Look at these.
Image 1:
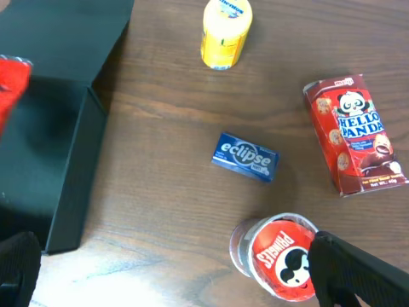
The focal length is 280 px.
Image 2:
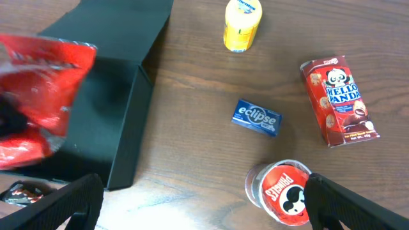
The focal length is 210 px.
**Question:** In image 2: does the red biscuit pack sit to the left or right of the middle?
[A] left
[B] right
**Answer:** B

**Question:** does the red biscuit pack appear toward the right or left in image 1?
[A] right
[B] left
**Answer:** A

